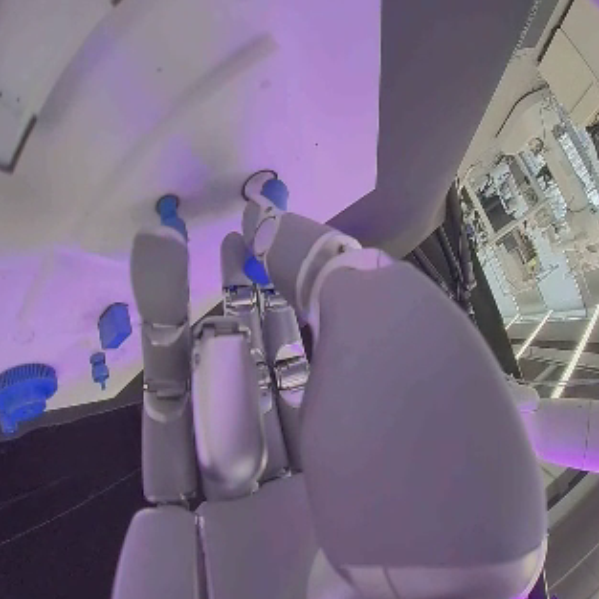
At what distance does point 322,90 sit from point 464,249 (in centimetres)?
56.7

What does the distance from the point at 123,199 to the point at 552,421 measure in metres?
0.516

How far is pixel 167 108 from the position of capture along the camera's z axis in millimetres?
81

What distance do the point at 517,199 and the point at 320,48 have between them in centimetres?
375.2

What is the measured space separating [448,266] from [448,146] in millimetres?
455

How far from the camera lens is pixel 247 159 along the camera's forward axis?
125mm

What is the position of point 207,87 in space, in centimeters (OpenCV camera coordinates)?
(-3.6, -6.3, 8.3)

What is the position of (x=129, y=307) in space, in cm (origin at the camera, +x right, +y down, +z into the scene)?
(-11.9, 0.3, 16.1)

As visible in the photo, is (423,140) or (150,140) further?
(423,140)

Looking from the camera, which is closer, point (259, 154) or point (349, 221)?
point (259, 154)

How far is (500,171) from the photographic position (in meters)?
2.573

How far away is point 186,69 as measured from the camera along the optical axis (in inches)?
2.89

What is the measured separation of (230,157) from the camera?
0.385 feet

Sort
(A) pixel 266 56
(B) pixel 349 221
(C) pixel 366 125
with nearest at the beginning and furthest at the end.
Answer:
(A) pixel 266 56, (C) pixel 366 125, (B) pixel 349 221

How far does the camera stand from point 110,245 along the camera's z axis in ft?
0.377

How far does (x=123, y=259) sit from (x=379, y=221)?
0.274 m

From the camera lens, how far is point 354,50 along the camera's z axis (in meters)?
0.098

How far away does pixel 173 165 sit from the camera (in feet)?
0.334

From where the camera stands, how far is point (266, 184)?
13.8cm

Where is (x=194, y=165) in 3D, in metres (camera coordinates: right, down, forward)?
(-0.049, -0.049, 0.108)

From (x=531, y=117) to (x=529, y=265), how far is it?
1613 mm

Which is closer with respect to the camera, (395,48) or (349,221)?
(395,48)

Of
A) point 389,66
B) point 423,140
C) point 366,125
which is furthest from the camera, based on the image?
point 423,140
